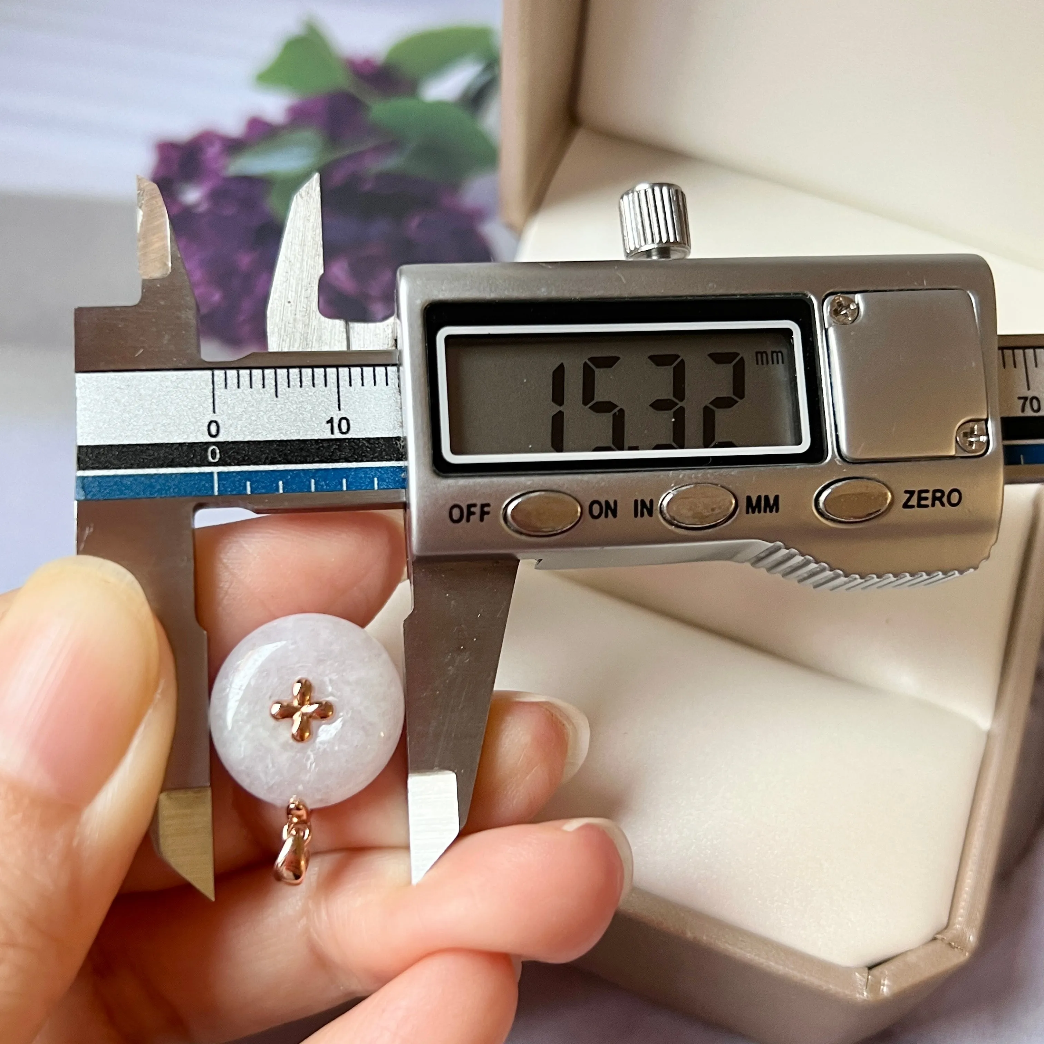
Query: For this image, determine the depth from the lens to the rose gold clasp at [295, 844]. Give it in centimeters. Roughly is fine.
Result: 12 cm.
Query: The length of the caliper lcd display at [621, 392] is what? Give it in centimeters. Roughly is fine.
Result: About 3 cm, I think.
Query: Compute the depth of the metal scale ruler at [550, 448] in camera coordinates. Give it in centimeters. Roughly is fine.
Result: It's about 12 cm away.
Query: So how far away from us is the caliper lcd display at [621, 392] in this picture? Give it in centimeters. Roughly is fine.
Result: Looks like 12 cm.
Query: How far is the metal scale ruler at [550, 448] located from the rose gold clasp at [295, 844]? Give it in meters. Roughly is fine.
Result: About 0.04 m apart.
